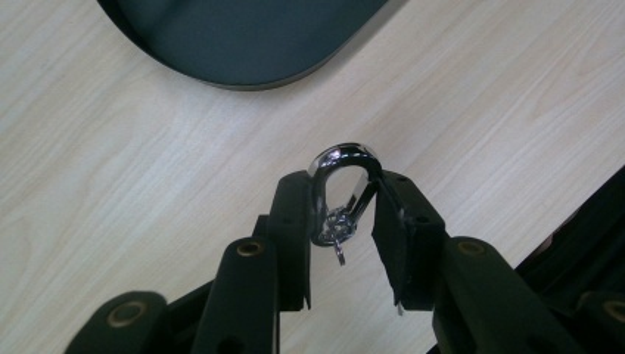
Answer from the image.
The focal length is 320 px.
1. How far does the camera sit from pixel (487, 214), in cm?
21.3 centimeters
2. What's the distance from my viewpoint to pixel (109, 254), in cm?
19.8 centimeters
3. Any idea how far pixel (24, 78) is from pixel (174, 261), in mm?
135 millimeters
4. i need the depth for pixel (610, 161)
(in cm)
21.5 centimeters
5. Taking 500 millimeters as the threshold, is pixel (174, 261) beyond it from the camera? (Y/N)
N
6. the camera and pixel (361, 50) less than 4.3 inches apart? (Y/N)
N
